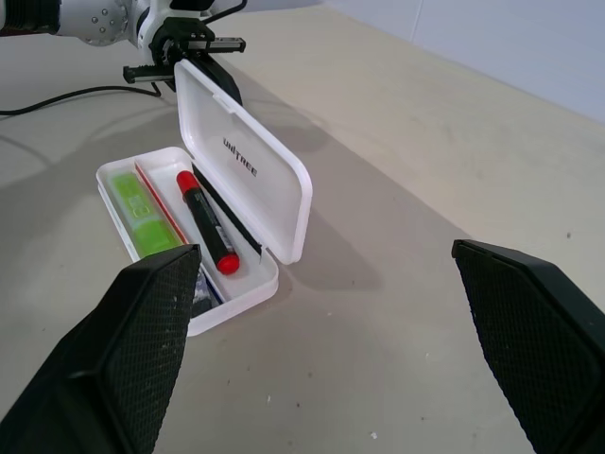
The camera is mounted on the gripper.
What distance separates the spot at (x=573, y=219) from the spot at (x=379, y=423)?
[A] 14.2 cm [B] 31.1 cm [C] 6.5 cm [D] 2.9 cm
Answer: [B] 31.1 cm
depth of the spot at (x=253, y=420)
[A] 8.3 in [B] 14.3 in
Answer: [A] 8.3 in
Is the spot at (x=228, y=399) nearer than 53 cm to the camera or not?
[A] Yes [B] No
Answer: [A] Yes
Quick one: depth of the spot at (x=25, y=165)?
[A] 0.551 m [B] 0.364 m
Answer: [B] 0.364 m
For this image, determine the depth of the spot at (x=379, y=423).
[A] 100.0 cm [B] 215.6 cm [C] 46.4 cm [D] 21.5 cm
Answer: [D] 21.5 cm
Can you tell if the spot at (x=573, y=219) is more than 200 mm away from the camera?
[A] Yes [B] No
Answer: [A] Yes
